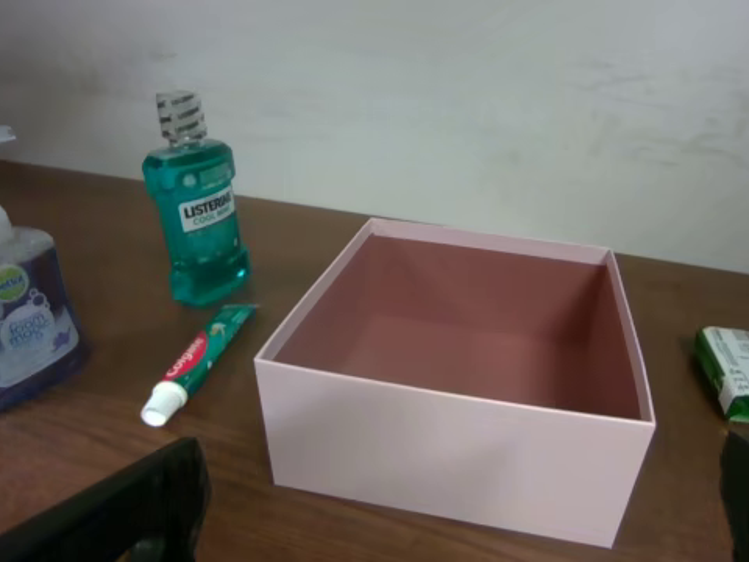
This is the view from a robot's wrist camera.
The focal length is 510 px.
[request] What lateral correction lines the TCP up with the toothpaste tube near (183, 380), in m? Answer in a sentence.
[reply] Relative to the jaws, the side-to-side position of the toothpaste tube near (183, 380) is 0.181 m left.
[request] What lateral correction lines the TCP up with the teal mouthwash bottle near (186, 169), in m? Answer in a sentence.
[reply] Relative to the jaws, the side-to-side position of the teal mouthwash bottle near (186, 169) is 0.212 m left.
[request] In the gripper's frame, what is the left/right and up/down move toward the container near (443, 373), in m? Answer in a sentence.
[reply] In the tool frame, pointing the fingers straight at the container near (443, 373) calls for a shift of 0.007 m left and 0.156 m down.
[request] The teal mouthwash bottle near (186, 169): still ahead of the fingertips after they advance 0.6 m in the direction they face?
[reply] No.
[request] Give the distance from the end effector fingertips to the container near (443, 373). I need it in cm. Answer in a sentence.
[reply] The container near (443, 373) is located 29.6 cm from the end effector's fingertips.
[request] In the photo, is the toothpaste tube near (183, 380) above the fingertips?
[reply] Yes.
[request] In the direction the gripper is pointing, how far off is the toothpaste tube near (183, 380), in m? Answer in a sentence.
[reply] Looking down the gripper's axis, the fingertips are behind the toothpaste tube near (183, 380) by 0.207 m.
